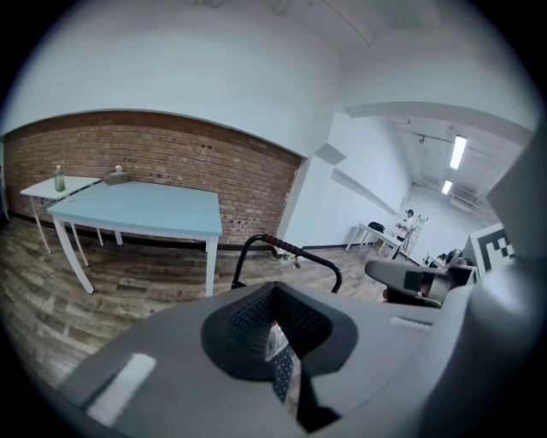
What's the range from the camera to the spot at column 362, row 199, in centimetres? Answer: 248.2
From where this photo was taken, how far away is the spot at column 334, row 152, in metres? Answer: 1.314
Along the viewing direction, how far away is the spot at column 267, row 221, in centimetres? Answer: 170.2
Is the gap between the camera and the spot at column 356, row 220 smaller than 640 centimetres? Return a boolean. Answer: True
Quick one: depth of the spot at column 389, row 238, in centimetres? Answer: 223.3
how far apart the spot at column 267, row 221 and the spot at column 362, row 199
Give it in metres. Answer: 2.233
